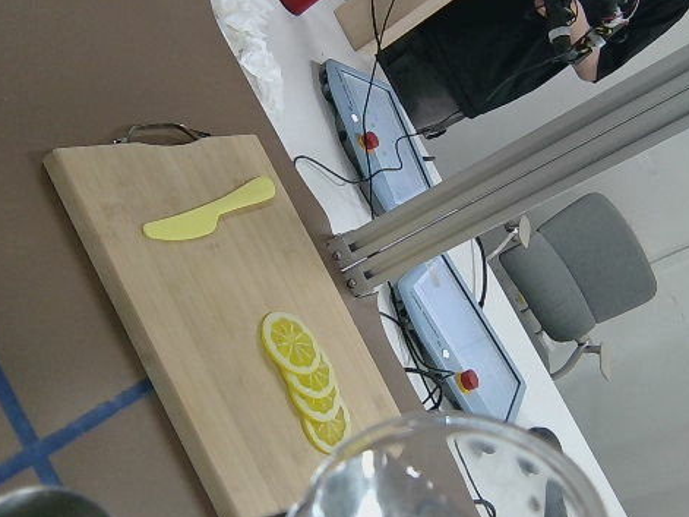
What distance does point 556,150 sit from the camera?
58.1 centimetres

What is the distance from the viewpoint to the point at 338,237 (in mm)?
695

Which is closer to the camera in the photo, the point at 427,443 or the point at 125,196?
the point at 427,443

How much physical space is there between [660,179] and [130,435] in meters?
2.270

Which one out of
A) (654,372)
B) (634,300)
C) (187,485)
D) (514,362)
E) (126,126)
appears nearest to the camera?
(187,485)

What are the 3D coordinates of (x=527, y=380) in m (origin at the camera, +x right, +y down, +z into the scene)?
(0.347, 0.230, 1.277)

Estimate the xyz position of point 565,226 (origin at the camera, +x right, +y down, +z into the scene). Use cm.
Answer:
(74.8, -10.9, 225.2)

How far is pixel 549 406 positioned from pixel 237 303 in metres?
0.941

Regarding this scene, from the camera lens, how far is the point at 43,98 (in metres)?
0.500

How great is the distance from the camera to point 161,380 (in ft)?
1.516

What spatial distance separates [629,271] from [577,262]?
0.574ft

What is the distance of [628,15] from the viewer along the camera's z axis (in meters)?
1.139

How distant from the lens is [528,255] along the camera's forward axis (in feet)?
7.379

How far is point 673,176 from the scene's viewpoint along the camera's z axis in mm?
2280

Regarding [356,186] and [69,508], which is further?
[356,186]

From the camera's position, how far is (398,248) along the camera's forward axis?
665 mm

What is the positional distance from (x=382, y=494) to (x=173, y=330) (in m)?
0.305

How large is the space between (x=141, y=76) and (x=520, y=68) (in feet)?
3.753

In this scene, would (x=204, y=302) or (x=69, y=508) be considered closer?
(x=69, y=508)

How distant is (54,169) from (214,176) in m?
0.146

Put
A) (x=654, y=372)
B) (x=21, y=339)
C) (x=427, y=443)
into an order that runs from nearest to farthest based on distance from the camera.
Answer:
(x=427, y=443)
(x=21, y=339)
(x=654, y=372)

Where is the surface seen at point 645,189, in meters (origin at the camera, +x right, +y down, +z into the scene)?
(1.065, -0.243, 2.332)

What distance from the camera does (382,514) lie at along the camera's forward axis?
20.5cm
